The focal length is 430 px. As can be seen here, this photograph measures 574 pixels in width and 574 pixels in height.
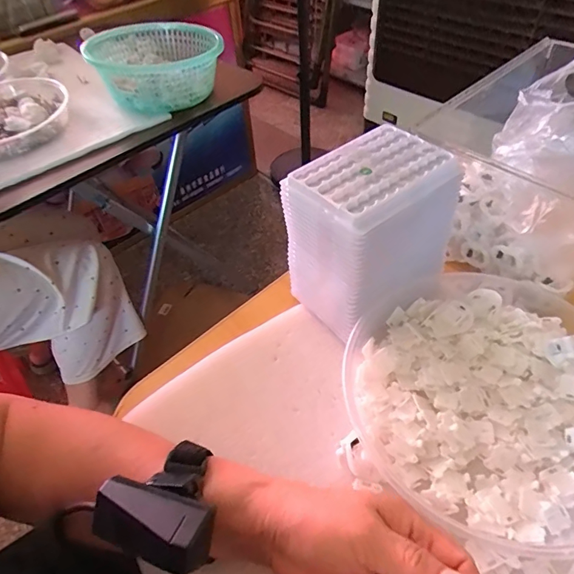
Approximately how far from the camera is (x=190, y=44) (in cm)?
83.6

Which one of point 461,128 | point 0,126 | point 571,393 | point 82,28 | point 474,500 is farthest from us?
point 82,28

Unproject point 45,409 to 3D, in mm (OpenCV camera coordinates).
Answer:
(-178, 90, 313)

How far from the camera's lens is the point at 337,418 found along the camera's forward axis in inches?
14.13

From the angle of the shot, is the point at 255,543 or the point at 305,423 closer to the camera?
the point at 255,543

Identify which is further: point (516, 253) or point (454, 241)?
point (454, 241)

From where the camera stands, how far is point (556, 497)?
30.3 centimetres

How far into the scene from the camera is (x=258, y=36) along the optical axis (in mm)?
2214

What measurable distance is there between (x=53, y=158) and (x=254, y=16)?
177.2cm

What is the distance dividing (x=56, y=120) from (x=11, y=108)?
0.450 feet

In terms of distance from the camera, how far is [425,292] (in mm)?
415

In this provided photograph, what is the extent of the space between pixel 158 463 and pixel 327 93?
2.017 metres

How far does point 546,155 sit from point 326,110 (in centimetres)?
182.0

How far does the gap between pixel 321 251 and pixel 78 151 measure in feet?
1.714

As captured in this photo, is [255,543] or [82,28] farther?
[82,28]

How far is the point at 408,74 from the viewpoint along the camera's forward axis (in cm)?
127.3

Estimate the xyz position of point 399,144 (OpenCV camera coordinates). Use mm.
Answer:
(99, -125, 374)

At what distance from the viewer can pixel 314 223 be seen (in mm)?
355

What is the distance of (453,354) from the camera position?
0.382m

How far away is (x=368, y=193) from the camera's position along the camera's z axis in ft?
1.072

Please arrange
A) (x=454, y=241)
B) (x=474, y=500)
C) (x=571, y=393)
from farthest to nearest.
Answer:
(x=454, y=241) > (x=571, y=393) > (x=474, y=500)

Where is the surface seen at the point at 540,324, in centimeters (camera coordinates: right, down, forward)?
(22.6, 3.4, 38.0)

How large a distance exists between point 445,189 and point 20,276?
767 mm
